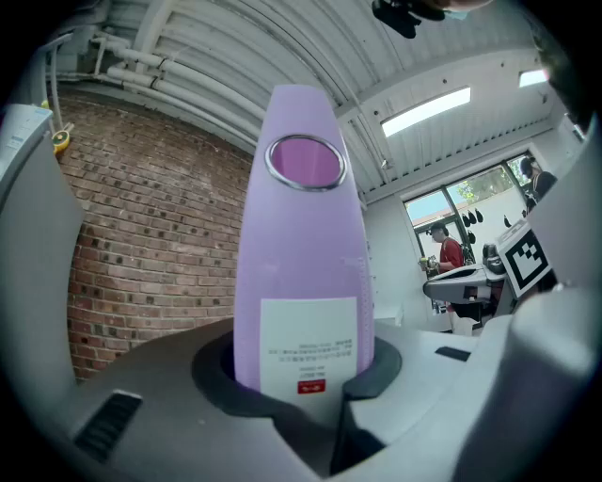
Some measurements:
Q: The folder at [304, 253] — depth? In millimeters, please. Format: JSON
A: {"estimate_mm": 63}
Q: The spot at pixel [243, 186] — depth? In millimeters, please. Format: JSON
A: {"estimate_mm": 1137}
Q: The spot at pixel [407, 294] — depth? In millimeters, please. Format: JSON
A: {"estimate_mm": 1996}
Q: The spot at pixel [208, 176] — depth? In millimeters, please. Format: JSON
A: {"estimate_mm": 910}
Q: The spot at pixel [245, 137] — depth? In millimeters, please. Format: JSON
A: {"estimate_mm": 1106}
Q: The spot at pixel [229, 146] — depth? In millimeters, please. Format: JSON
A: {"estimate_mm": 1143}
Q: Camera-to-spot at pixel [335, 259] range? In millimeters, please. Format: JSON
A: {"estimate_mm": 63}
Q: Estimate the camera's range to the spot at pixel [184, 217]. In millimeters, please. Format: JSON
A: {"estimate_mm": 723}
